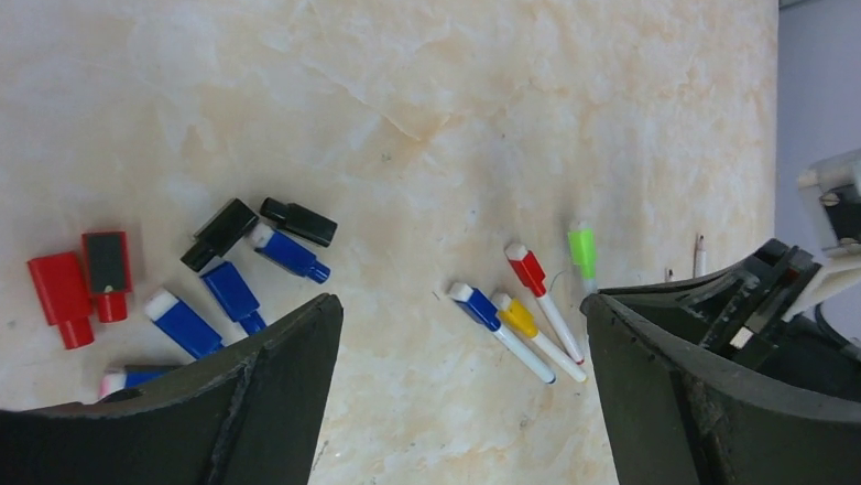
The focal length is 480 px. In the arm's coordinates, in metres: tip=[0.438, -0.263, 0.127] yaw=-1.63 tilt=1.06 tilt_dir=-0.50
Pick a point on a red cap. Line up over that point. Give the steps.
Red cap: at (57, 278)
Spot straight below the gripper: (330, 292)
Error right in the image ≈ -0.105 m
Error up in the image ≈ 0.008 m
Image right, in the arm's axes = (cos(yaw), sin(yaw)) = (cos(-1.63), sin(-1.63)) = (-0.059, -0.998)
Image up, in the arm's axes = (-sin(yaw), cos(yaw)) = (0.998, -0.059)
Move = error right × image right + error up × image up = -0.105 × (-0.059, -0.998) + 0.008 × (0.998, -0.059) = (0.014, 0.104) m
Goal = tip + move = (0.438, -0.263) + (0.014, 0.104) = (0.452, -0.159) m
Distance to move = √(0.014² + 0.104²) = 0.105 m
Already lined up (within 0.02 m)? 0.105 ≥ 0.02, so no
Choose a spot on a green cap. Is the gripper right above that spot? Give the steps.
Green cap: at (582, 246)
Spot straight below the gripper: (330, 292)
Error right in the image ≈ 0.184 m
Error up in the image ≈ 0.027 m
Image right, in the arm's axes = (cos(yaw), sin(yaw)) = (cos(-1.63), sin(-1.63)) = (-0.059, -0.998)
Image up, in the arm's axes = (-sin(yaw), cos(yaw)) = (0.998, -0.059)
Move = error right × image right + error up × image up = 0.184 × (-0.059, -0.998) + 0.027 × (0.998, -0.059) = (0.016, -0.185) m
Goal = tip + move = (0.438, -0.263) + (0.016, -0.185) = (0.454, -0.448) m
Distance to move = √(0.016² + (-0.185)²) = 0.186 m
Lined up (within 0.02 m)? 0.186 ≥ 0.02, so no
